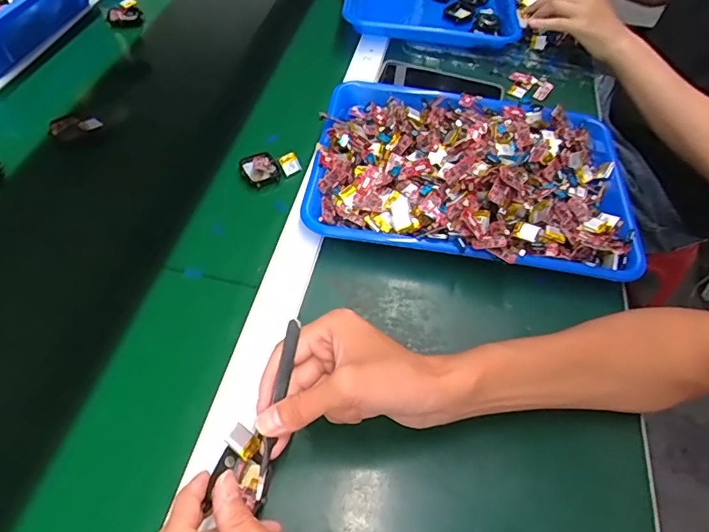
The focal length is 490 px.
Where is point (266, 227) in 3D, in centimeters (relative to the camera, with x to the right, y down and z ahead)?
(-8.8, -3.8, 49.8)

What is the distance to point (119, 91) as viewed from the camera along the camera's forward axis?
4.118ft

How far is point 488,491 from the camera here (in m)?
0.363

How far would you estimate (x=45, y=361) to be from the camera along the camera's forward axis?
0.571m

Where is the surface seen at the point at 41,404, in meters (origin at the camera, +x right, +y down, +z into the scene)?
(-0.361, 0.160, 0.570)

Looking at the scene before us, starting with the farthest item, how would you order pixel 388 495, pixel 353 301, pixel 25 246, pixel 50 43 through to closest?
pixel 50 43 → pixel 25 246 → pixel 353 301 → pixel 388 495

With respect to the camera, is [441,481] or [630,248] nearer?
[441,481]

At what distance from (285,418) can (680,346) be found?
0.300 meters

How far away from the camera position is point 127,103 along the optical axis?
4.207 ft

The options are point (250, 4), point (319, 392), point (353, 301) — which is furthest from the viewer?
point (250, 4)

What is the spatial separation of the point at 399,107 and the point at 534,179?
168 millimetres

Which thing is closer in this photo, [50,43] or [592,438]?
[592,438]

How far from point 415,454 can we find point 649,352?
193mm

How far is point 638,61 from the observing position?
2.042 feet

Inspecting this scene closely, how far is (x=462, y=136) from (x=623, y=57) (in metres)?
0.274

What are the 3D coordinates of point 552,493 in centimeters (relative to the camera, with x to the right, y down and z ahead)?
(14.5, 16.7, 36.3)

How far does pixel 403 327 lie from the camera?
43.9 cm

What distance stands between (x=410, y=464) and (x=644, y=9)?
0.985 m

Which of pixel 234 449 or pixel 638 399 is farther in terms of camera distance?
pixel 638 399

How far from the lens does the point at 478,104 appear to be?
59.1 cm

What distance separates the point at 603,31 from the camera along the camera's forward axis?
0.649 m

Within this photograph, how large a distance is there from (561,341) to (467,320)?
0.315 feet

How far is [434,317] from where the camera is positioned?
448mm
